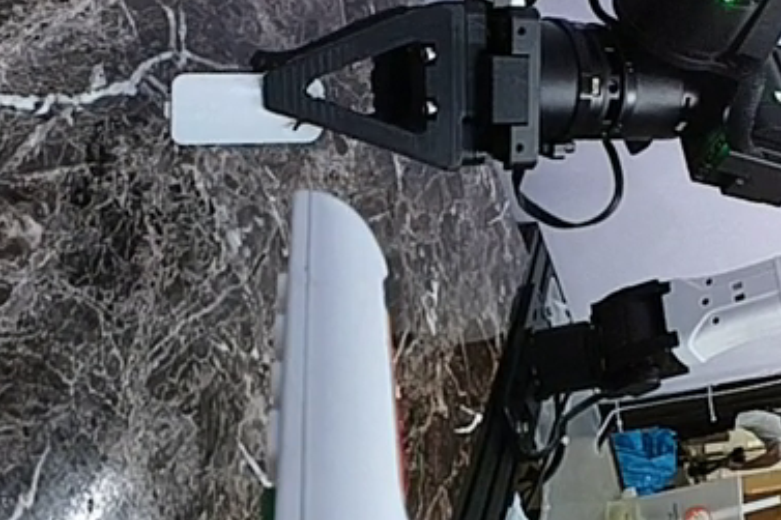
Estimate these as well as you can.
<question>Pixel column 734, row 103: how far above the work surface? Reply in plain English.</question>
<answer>Its height is 22.1 cm.</answer>
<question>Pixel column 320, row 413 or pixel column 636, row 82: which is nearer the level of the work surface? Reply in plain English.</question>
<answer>It's pixel column 320, row 413.</answer>
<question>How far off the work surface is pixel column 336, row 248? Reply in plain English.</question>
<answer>It's 13.2 cm up.</answer>
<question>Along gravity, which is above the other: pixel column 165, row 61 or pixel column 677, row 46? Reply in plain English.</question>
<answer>It's pixel column 677, row 46.</answer>
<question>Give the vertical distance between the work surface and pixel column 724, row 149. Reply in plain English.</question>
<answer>Its height is 21.0 cm.</answer>
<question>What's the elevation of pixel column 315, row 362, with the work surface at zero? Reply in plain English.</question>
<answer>Its height is 13.6 cm.</answer>
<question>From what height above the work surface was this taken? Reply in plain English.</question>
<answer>It's 19.6 cm up.</answer>
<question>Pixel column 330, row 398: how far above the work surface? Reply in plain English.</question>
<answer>It's 13.9 cm up.</answer>
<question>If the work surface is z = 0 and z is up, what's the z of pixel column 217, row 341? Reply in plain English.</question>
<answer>Its height is 0.0 cm.</answer>
